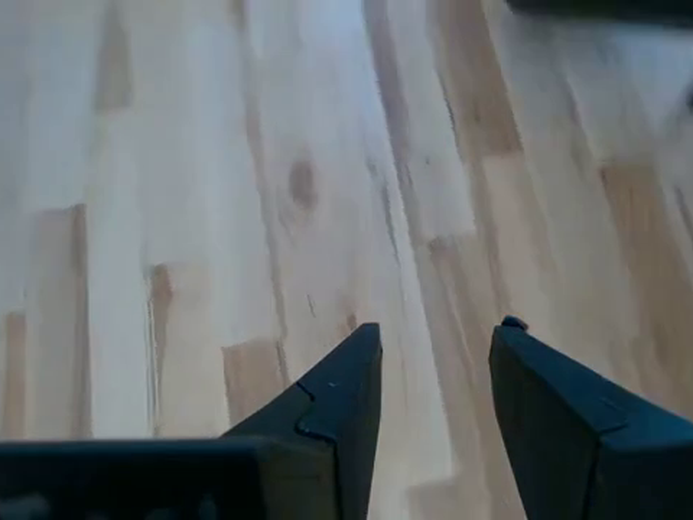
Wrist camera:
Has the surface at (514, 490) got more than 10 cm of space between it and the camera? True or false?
True.

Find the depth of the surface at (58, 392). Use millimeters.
Roughly 317 mm.

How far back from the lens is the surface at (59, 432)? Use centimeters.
I'd say 31.1 cm.

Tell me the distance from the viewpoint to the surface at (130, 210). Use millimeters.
About 340 mm from the camera.

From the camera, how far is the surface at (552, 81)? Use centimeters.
Maybe 31.7 cm.

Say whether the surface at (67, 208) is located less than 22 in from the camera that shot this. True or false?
True.

